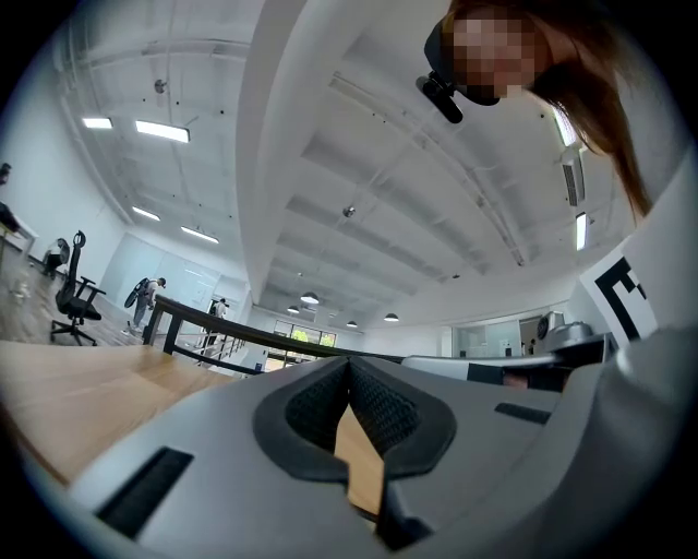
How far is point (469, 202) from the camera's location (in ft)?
9.173

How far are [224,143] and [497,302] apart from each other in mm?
8547

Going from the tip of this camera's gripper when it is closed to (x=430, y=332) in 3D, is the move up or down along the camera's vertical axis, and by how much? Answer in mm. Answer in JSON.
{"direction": "down", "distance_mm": 2191}

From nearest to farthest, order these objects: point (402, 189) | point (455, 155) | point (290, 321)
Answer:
point (455, 155)
point (402, 189)
point (290, 321)

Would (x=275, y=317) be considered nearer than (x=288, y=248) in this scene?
No

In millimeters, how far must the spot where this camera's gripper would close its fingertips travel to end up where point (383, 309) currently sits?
7541

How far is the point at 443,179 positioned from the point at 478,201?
0.816m

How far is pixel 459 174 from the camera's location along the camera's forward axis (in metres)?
2.167

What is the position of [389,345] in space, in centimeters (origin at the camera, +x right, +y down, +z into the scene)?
(173.7, 291.9, 661.1)

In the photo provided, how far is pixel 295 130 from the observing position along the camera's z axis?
4.762ft

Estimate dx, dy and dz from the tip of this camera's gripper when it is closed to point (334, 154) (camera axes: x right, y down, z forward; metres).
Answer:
(-0.265, -2.188, 2.366)

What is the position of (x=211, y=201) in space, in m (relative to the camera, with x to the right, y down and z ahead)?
(-3.845, -2.112, 3.561)

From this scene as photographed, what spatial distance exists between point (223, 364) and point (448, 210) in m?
4.235

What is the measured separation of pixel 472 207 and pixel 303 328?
280.41 inches

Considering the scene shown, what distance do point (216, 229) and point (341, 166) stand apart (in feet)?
15.462

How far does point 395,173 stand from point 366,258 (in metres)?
2.929

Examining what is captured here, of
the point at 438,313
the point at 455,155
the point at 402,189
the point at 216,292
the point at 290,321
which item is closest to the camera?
the point at 455,155

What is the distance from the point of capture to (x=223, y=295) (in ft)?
16.258

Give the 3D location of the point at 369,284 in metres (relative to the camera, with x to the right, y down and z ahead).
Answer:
(0.815, 0.296, 6.627)

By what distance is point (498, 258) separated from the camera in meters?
4.139

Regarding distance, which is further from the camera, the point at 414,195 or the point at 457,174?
the point at 414,195

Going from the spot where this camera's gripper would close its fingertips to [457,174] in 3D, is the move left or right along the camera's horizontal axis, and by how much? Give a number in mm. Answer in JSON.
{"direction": "right", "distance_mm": 1788}

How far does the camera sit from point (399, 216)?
11.793 feet

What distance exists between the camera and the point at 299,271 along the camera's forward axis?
20.772ft

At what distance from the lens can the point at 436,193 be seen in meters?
2.843

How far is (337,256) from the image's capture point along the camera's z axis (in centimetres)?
541.7

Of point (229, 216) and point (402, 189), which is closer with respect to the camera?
point (402, 189)
